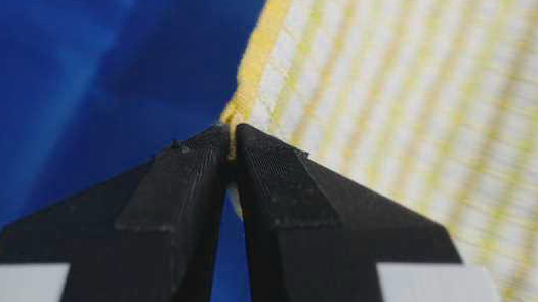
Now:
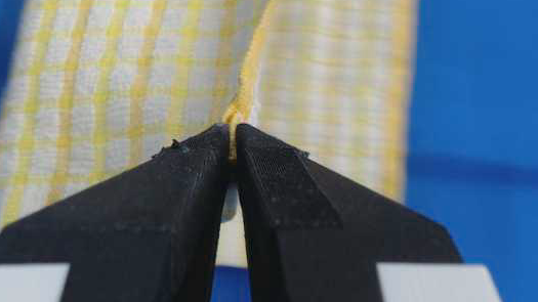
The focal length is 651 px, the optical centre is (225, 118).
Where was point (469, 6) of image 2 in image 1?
out of view
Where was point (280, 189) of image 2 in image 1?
on the gripper
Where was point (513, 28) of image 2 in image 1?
out of view
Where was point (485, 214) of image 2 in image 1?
out of view
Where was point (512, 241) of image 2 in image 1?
out of view
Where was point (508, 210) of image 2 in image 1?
out of view
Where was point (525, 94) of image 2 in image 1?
out of view
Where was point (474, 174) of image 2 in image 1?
out of view
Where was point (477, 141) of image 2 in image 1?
out of view
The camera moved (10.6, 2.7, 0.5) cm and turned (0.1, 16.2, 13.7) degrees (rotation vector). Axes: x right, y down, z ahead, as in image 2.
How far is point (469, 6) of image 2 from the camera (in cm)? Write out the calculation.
Same point in image 1: out of view, so can't triangulate
Depth by eye ≈ 28.4 cm
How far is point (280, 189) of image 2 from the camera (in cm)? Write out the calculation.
Same point in image 1: it moves with the camera, so can't triangulate
Depth by eye ≈ 9.8 cm
